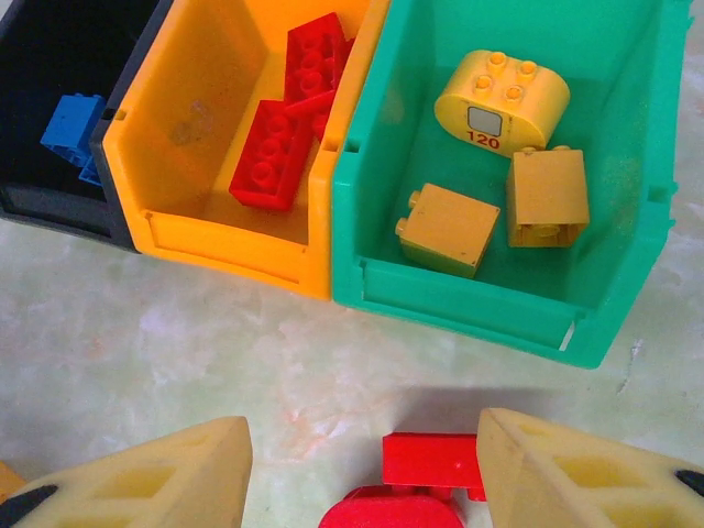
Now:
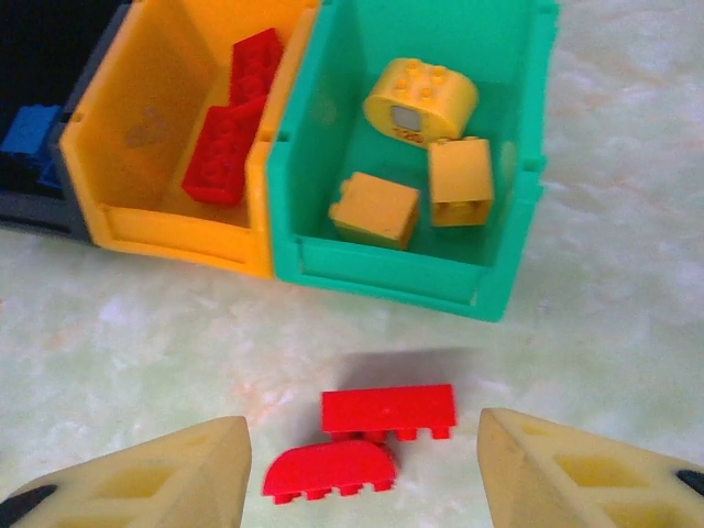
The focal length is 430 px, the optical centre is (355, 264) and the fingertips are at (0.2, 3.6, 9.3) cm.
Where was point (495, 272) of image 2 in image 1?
[597, 316]
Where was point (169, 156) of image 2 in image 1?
[215, 154]
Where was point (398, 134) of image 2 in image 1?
[472, 138]
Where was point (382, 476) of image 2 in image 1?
out of view
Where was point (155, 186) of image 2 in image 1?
[199, 187]
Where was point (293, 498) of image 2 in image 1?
out of view
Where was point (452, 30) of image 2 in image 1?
[546, 17]
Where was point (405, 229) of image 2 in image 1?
[482, 253]
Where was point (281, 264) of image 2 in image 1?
[340, 287]
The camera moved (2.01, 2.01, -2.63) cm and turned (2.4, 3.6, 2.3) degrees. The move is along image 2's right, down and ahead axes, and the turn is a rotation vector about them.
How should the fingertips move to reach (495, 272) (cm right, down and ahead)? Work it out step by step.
In image 1: (597, 316)
Lens distortion: small
Corrected for the turn = (597, 316) rotated by (-2.4, -3.6, -2.3) degrees = (566, 323)
Parallax in x = 566 - 495 = 71 px
Pixels from centre = 566 - 355 = 211 px
Depth = (focal length * move right - pixels from centre * move ahead) / parallax = (430 * 2.01 - 211 * (-2.63)) / 71 = (864.3 - (-554.93)) / 71 = 1419.23 / 71 = 20.0 cm
Right of the camera = (x - centre x) * depth / focal length = (495 - 355) * 20.0 / 430 = 6.5 cm
Down from the camera = (y - centre y) * depth / focal length = (272 - 264) * 20.0 / 430 = 0.4 cm
Offset = (right, down, depth) - fingertips = (6.5, 0.4, 20.0) - (0.2, 3.6, 9.3) = (6.3, -3.2, 10.7) cm
Would closing now pinch that exact spot? no
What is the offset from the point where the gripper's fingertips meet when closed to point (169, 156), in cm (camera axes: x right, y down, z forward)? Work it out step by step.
In image 1: (215, 154)
Lens distortion: small
Corrected for the turn = (215, 154) rotated by (-2.4, -3.6, -2.3) degrees = (182, 177)
Parallax in y = 177 - 156 = 21 px
Pixels from centre = 177 - 264 = -87 px
Depth = (focal length * move down - pixels from centre * move ahead) / parallax = (430 * 2.01 - (-87) * (-2.63)) / 21 = (864.3 - 228.81) / 21 = 635.49 / 21 = 30.3 cm
Right of the camera = (x - centre x) * depth / focal length = (169 - 355) * 30.3 / 430 = -13.1 cm
Down from the camera = (y - centre y) * depth / focal length = (156 - 264) * 30.3 / 430 = -7.6 cm
Offset = (right, down, depth) - fingertips = (-13.1, -7.6, 30.3) - (0.2, 3.6, 9.3) = (-13.3, -11.2, 21.0) cm
Would closing now pinch that exact spot? no
